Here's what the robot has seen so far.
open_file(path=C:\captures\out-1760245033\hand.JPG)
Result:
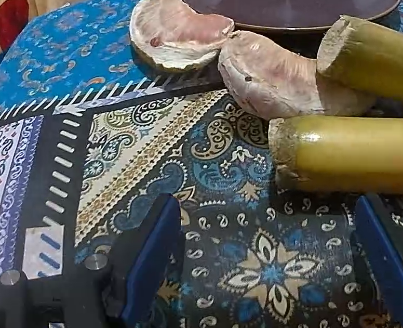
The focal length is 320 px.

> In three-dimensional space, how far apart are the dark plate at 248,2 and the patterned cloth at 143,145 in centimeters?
About 15.5 centimetres
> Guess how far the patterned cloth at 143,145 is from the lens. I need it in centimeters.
About 17.5 centimetres
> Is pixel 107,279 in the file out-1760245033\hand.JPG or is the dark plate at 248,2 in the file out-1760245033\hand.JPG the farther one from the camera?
The dark plate at 248,2 in the file out-1760245033\hand.JPG
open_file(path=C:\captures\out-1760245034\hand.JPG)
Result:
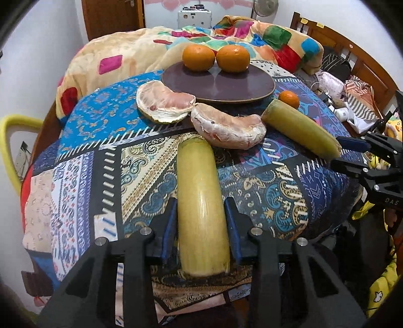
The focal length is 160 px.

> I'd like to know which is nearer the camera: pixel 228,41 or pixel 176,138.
Pixel 176,138
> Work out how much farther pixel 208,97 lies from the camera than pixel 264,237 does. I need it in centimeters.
About 13.8 centimetres
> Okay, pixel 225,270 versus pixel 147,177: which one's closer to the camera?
Pixel 225,270
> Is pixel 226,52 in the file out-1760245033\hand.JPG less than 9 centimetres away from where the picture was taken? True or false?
False
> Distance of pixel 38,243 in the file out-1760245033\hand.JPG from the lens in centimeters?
About 14.7 centimetres
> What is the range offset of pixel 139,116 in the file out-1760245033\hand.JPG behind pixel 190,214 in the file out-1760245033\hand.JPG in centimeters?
About 4.5 centimetres
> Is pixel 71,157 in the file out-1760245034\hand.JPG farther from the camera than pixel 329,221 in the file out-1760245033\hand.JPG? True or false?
True
